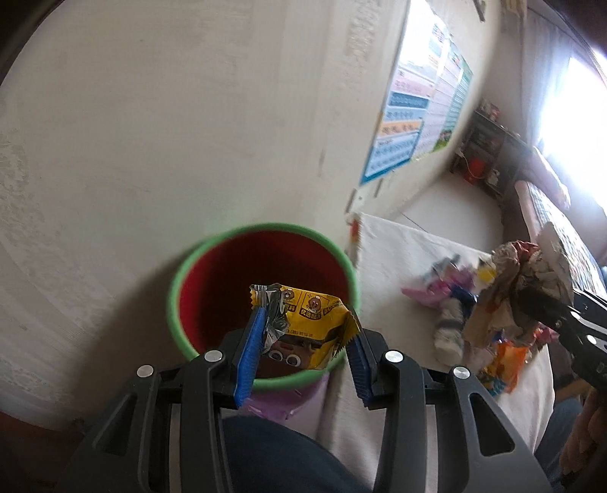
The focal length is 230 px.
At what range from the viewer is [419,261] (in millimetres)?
393

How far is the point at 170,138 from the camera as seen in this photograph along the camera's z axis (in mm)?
199

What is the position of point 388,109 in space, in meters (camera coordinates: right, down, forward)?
(0.210, -0.365, 0.470)

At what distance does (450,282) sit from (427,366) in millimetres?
143

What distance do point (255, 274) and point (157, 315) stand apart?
19.9cm

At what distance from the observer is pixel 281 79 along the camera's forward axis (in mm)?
243

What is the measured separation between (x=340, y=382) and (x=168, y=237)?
289mm

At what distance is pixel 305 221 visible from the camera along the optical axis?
0.539 meters

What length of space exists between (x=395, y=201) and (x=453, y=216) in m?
0.682

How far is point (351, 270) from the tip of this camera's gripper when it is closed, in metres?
0.182

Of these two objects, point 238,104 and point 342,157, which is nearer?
point 238,104

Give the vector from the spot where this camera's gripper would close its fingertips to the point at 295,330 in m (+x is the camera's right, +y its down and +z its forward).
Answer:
(-0.004, 0.000, -0.025)

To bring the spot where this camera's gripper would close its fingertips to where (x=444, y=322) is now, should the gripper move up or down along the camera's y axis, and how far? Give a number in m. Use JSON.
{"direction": "down", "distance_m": 0.059}

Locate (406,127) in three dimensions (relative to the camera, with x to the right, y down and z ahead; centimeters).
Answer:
(32.9, -41.2, 61.7)

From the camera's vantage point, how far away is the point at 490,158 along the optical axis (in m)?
1.626

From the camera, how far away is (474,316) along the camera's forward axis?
11.3 centimetres

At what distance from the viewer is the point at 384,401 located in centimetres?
6.4

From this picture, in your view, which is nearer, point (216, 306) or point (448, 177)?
point (216, 306)

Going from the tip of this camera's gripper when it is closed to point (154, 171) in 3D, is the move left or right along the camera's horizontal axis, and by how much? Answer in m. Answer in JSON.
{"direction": "left", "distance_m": 0.167}

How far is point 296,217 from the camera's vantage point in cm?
50.0

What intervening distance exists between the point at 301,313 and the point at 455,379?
0.077 metres

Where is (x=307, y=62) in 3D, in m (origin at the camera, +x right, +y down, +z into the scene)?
(0.004, -0.272, 0.244)

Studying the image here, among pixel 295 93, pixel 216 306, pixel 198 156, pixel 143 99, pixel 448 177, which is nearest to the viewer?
pixel 143 99

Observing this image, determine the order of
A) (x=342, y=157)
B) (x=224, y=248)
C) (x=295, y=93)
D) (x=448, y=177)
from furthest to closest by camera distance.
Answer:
(x=448, y=177), (x=342, y=157), (x=224, y=248), (x=295, y=93)

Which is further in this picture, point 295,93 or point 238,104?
point 295,93

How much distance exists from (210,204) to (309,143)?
0.198m

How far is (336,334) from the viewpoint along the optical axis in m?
0.108
